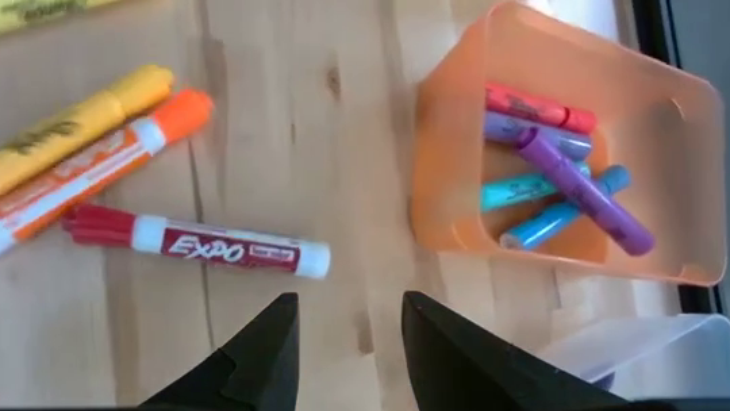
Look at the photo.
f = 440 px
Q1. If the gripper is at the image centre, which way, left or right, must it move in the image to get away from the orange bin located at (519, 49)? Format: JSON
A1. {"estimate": "left"}

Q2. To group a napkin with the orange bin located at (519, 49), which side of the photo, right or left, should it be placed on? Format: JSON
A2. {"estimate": "right"}

